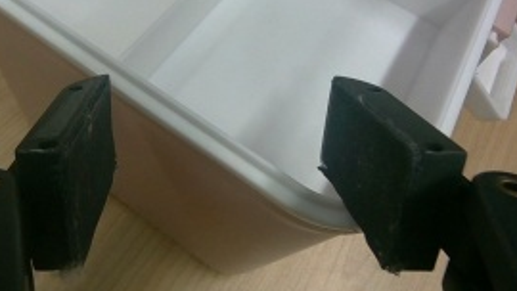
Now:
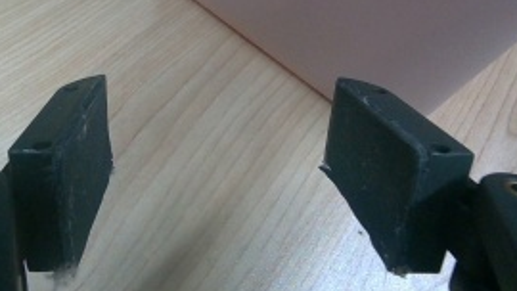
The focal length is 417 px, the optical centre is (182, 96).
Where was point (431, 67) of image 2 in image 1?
[252, 265]
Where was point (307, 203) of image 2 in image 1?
out of view
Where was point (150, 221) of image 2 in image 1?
out of view
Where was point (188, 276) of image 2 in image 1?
out of view
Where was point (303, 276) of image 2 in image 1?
out of view
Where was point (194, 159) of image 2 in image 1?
out of view
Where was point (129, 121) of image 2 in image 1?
out of view
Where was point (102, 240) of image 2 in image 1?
out of view
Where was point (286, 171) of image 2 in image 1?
out of view
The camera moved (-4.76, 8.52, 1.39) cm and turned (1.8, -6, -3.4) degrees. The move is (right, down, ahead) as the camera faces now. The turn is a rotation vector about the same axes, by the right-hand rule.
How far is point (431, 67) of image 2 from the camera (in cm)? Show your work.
In image 1: (252, 265)
Lens distortion: small
Without the rotation = (252, 265) rotated by (-1.8, 6, 3.4) degrees = (288, 290)
Parallax in y = 290 − 67 = 223 px
Pixels from centre = 290 − 96 = 194 px
Depth = (focal length × move down − pixels from centre × move ahead) ÷ parallax = (417 × 8.52 − 194 × 1.39) ÷ 223 = (3552.84 − 269.66) ÷ 223 = 3283.18 ÷ 223 = 14.7 cm
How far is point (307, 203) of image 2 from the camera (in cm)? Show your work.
In image 1: out of view, so can't triangulate
Estimated depth ≈ 16.4 cm
